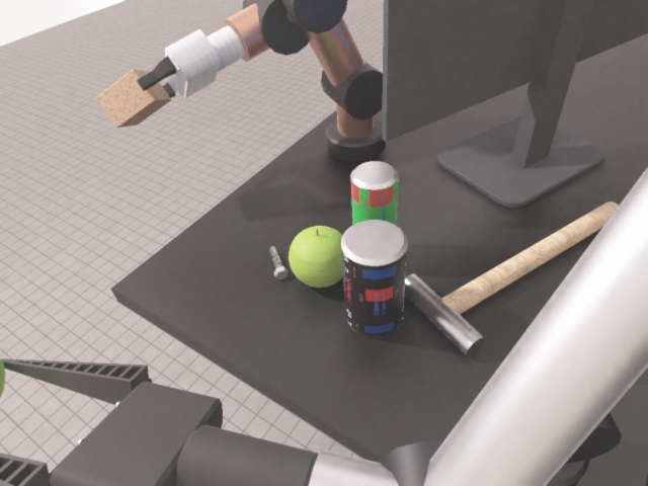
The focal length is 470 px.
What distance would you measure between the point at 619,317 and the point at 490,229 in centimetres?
46.3

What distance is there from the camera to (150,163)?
240.9 centimetres

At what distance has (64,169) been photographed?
242.9 cm

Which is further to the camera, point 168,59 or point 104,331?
point 104,331

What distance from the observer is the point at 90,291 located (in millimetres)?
1775

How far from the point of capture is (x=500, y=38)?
56.4cm

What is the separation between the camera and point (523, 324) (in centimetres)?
51.8

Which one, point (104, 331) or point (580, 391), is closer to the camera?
point (580, 391)

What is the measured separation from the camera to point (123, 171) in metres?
2.372

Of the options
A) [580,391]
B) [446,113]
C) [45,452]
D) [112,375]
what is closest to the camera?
[580,391]

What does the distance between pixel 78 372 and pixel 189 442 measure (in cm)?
12.5

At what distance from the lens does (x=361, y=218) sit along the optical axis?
539 millimetres

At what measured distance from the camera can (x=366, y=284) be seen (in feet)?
1.504

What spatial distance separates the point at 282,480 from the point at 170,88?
0.572 meters

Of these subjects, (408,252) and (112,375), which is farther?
(408,252)

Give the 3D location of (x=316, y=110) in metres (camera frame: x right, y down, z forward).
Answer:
(-0.044, -0.763, 2.689)

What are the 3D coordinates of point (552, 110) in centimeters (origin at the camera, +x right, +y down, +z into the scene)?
(32.5, -18.8, 66.4)

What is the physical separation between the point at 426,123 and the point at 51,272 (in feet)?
5.885

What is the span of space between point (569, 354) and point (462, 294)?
33.1 centimetres

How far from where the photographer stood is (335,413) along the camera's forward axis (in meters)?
0.459

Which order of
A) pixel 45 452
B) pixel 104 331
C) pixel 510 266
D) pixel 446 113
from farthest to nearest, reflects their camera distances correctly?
pixel 104 331 > pixel 45 452 > pixel 446 113 > pixel 510 266

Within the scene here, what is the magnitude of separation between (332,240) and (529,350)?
0.347 m

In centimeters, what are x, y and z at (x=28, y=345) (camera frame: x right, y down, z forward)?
(-101.8, 35.4, 160.7)
